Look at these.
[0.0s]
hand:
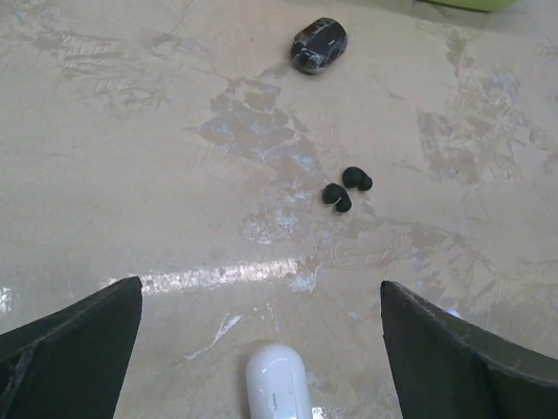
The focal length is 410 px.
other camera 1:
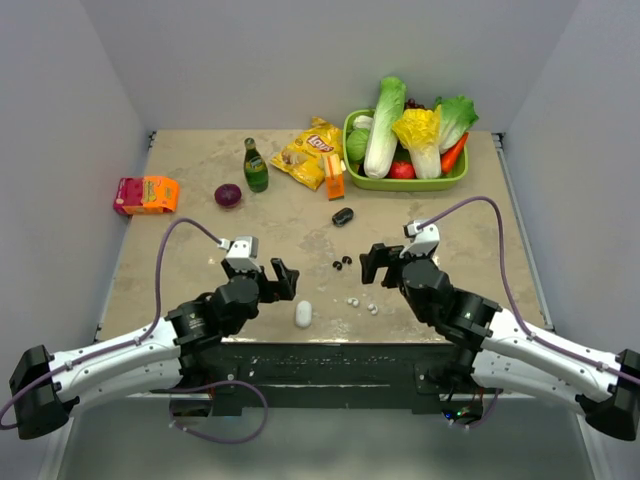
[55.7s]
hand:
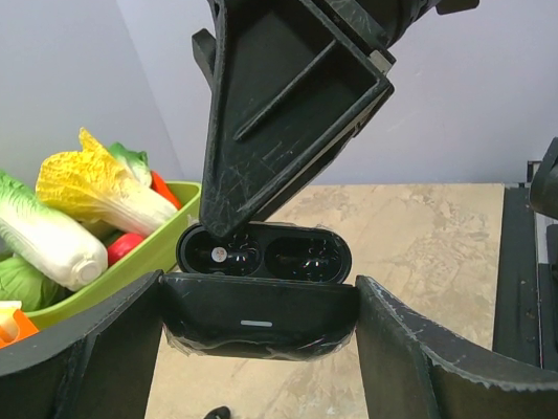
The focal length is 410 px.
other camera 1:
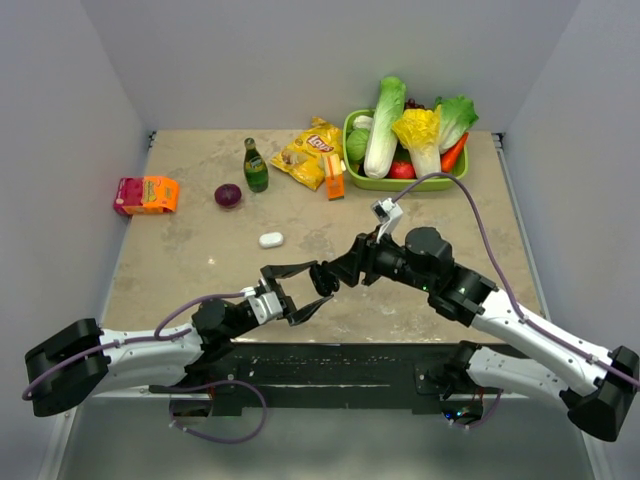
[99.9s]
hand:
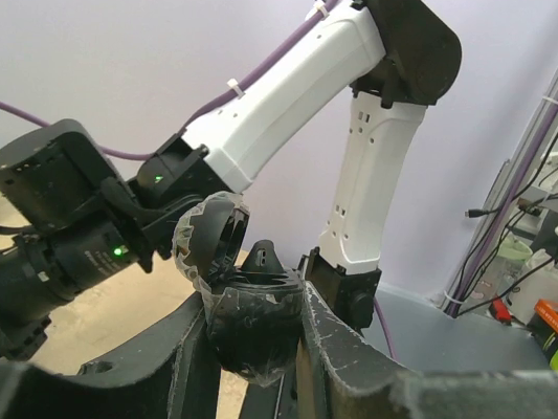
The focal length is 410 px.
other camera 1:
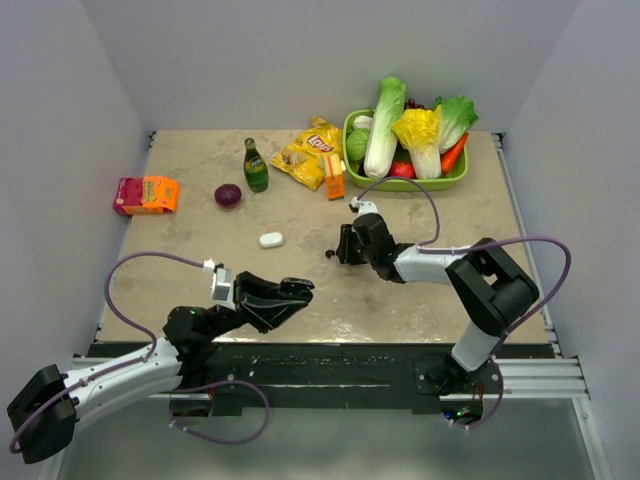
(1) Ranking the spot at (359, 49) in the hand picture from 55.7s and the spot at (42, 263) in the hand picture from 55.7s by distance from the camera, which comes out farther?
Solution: the spot at (42, 263) in the hand picture from 55.7s
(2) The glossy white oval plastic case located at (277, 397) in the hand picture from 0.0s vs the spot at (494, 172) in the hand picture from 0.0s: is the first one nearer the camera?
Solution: yep
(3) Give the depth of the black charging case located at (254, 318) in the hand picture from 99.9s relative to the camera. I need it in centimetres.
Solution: 11.0 cm
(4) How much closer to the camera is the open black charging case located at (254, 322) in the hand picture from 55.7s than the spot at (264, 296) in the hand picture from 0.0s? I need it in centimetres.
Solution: 16.5 cm
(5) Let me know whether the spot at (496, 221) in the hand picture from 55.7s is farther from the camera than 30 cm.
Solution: yep
